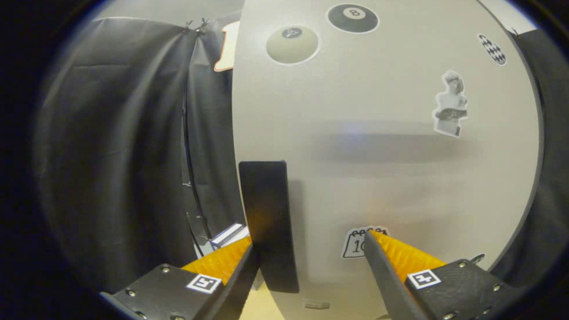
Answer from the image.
From where the picture was taken, the small white square marker at pixel (x=203, y=283) is about 7 centimetres away.
The real-world distance between the small white square marker at pixel (x=203, y=283) and the pale cabinet door at pixel (x=386, y=178) is approximately 14 centimetres.
The dark handle at pixel (x=270, y=224) lies at roughly 12 centimetres from the camera.
The point at (x=220, y=137) is at a depth of 82 centimetres.
Ranking the point at (x=399, y=148) and the point at (x=249, y=95) by depth, the farther comes out as the point at (x=249, y=95).
The depth of the pale cabinet door at pixel (x=386, y=178) is 12 centimetres.
